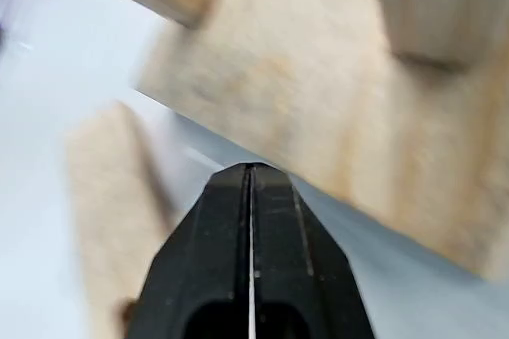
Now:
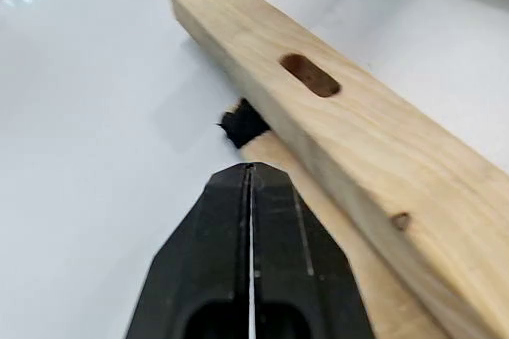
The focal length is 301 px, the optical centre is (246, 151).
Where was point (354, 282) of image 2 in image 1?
on the gripper
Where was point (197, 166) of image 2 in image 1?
out of view
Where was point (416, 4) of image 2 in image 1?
hidden
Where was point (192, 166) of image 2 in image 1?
out of view
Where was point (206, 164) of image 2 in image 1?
out of view
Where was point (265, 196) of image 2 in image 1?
on the gripper
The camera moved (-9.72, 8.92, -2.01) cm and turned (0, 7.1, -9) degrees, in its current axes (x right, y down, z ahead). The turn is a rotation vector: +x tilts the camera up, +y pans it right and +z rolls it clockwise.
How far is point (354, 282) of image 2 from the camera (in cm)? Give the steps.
In image 1: it moves with the camera, so can't triangulate
Depth by eye ≈ 5.6 cm
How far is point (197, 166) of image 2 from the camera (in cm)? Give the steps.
In image 1: out of view, so can't triangulate
Depth by eye ≈ 14.5 cm
